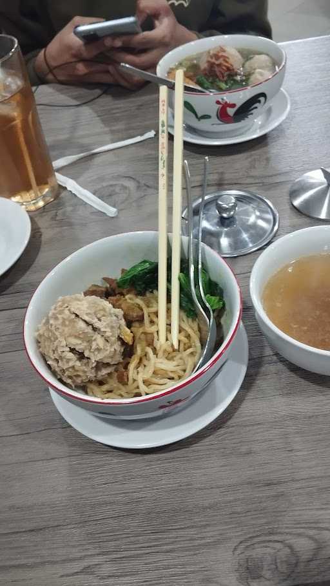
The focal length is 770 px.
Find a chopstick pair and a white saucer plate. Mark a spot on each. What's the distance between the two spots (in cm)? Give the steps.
Chopstick pair: pixel (175, 210), depth ~ 58.1 cm
White saucer plate: pixel (169, 422), depth ~ 55.5 cm
Difference across the image ~ 15.6 cm
Depth difference = 58.1 - 55.5 = 2.6 cm
Total distance = sqrt(difference across the image**2 + depth difference**2) = sqrt(15.6**2 + 2.6**2) = 15.8 cm
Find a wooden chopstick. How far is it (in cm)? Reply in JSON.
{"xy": [176, 206], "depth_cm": 57.9}
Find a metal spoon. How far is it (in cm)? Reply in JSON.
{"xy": [191, 272], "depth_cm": 58.4}
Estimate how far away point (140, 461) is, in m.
0.553
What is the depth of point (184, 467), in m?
0.543
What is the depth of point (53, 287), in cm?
59.5
